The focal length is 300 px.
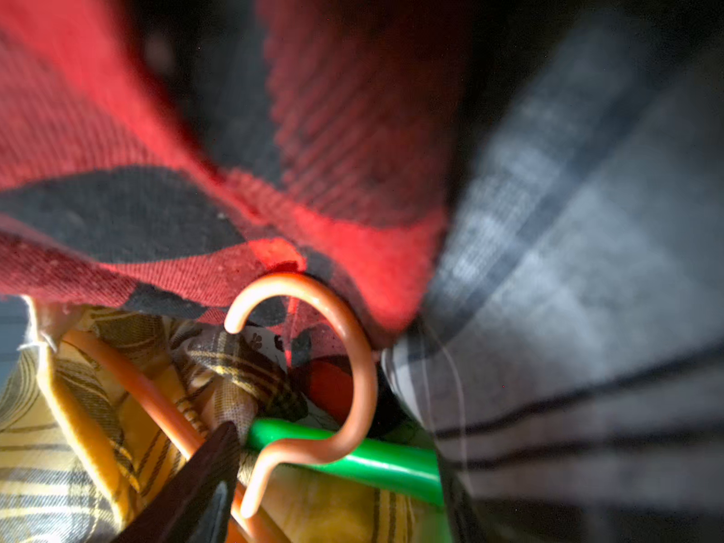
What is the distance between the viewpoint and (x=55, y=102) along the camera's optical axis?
0.042 metres

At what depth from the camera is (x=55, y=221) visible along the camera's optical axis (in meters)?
0.054

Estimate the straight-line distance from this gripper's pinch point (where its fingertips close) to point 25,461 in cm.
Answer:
17.8

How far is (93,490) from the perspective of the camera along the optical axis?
0.141 m

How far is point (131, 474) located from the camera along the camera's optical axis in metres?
0.129

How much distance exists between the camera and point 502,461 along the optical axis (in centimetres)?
6.1

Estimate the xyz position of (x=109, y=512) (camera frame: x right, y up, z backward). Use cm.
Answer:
(-12.3, -10.9, -14.1)

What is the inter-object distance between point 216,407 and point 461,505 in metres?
0.118

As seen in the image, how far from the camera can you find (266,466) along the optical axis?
11.1 centimetres

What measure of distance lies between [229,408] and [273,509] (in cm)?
4.4

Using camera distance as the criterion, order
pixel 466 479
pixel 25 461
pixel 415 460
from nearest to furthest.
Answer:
pixel 466 479
pixel 415 460
pixel 25 461

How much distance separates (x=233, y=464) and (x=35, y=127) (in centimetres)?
7.5

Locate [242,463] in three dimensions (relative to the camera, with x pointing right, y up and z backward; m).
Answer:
(-0.032, -0.047, -0.079)

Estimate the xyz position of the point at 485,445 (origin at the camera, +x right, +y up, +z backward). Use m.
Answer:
(0.025, -0.034, -0.065)

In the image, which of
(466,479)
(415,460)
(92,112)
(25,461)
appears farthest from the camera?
(25,461)

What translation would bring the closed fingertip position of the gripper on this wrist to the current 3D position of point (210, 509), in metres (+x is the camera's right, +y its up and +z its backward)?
(-0.026, 0.002, 0.033)

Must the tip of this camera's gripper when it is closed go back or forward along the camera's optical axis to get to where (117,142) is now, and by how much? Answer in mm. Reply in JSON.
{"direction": "back", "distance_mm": 50}

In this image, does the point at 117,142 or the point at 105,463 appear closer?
the point at 117,142

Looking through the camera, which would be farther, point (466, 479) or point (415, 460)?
point (415, 460)

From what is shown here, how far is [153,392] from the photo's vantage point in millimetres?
149

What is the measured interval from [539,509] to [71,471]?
201 mm

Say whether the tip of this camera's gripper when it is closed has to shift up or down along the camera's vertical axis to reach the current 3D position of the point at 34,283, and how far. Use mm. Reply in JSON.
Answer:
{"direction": "up", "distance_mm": 46}

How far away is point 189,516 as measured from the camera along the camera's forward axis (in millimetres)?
60

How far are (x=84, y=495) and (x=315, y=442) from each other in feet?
0.436

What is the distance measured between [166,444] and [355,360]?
122 millimetres

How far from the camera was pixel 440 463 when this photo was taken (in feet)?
0.272

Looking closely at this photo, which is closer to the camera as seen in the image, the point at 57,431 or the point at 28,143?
the point at 28,143
